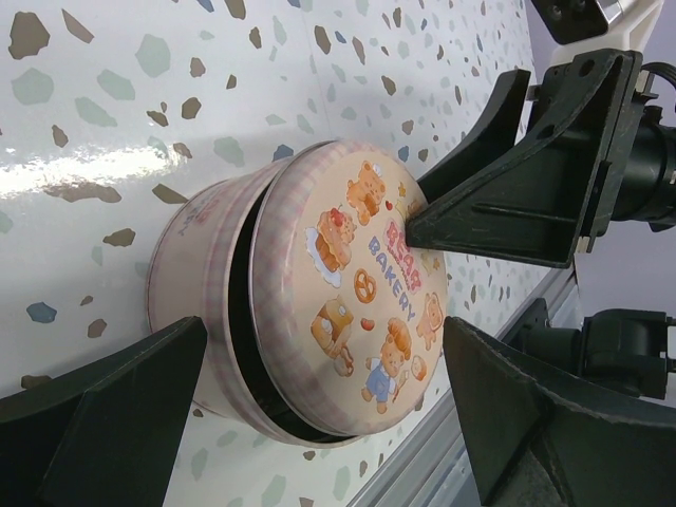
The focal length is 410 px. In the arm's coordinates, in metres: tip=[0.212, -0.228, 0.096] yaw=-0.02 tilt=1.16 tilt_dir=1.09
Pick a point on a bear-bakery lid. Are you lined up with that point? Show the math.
Bear-bakery lid: pixel (349, 301)
Going straight down, the gripper lands at: (321, 324)
Error right in the picture ≈ 0.018 m
Error up in the picture ≈ 0.009 m
Picture right, in the arm's axes = (cos(yaw), sin(yaw)) = (cos(-0.02), sin(-0.02)) = (1.000, -0.020)
Picture up, in the arm's axes = (-sin(yaw), cos(yaw)) = (0.020, 1.000)
Move = error right * picture right + error up * picture up = 0.018 * (1.000, -0.020) + 0.009 * (0.020, 1.000) = (0.018, 0.009) m
Target = tip + move = (0.212, -0.228) + (0.018, 0.009) = (0.230, -0.219) m
Length of the move = sqrt(0.018^2 + 0.009^2) = 0.02012 m
Lined up (within 0.02 m)? 0.02012 >= 0.02, so no
